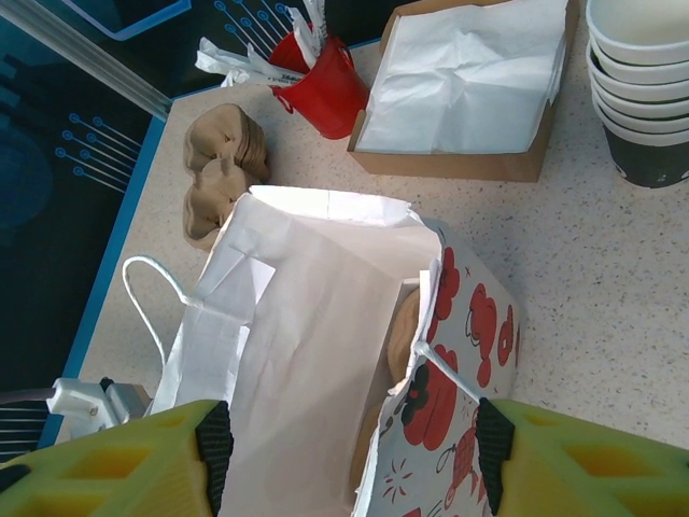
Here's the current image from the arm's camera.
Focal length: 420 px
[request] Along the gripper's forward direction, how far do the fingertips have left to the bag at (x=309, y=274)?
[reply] I'd say 208mm.
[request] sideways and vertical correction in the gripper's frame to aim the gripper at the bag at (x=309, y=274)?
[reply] It's 29mm to the left and 73mm down.
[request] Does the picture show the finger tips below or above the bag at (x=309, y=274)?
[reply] In the picture, the finger tips are below the bag at (x=309, y=274).
